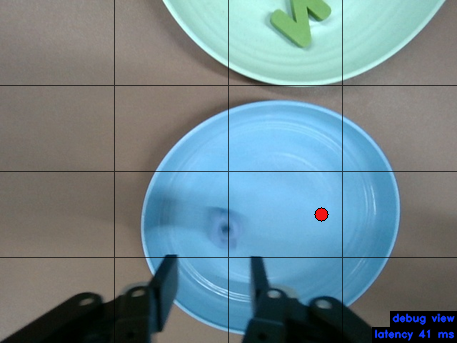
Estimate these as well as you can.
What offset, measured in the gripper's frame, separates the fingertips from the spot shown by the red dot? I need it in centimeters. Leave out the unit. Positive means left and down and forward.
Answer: [-8.7, -2.3, +7.0]
